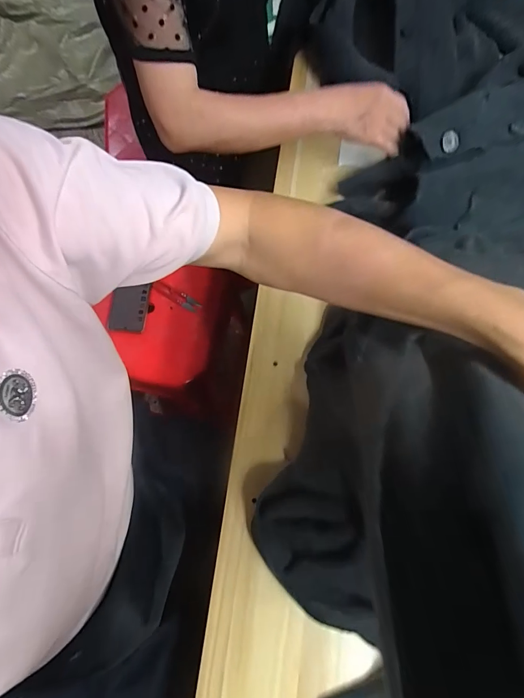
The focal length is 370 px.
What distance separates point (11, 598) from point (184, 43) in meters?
0.603

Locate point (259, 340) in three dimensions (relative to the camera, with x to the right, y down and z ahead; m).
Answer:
(-0.009, -0.010, 0.522)

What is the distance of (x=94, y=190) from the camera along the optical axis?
0.766 ft

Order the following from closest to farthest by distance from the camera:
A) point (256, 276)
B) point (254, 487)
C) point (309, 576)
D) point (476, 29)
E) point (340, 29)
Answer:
point (256, 276) < point (309, 576) < point (254, 487) < point (340, 29) < point (476, 29)

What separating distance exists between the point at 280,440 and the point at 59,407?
0.282m

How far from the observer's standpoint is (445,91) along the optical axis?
62.4 cm

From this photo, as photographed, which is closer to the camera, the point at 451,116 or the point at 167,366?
the point at 451,116

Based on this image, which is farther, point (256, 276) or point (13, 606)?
point (256, 276)

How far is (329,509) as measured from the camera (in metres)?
0.411

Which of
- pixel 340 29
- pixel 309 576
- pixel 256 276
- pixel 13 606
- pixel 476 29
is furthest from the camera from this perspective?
pixel 476 29

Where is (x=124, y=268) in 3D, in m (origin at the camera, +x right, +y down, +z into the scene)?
(-0.104, -0.059, 0.266)

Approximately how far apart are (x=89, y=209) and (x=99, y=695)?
55.7 cm

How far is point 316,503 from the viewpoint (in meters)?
0.418

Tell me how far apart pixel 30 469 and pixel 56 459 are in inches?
1.29

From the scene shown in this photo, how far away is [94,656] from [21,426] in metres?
0.301

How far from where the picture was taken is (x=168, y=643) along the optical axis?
44.4 cm

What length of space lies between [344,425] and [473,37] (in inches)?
28.41

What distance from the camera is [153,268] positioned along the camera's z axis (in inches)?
11.24

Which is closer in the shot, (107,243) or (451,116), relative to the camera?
(107,243)

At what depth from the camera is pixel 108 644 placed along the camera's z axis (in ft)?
1.205

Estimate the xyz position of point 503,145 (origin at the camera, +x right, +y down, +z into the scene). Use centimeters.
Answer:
(30.3, -25.8, 52.2)

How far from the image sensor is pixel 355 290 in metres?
0.314

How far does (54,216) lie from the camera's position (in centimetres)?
21.8
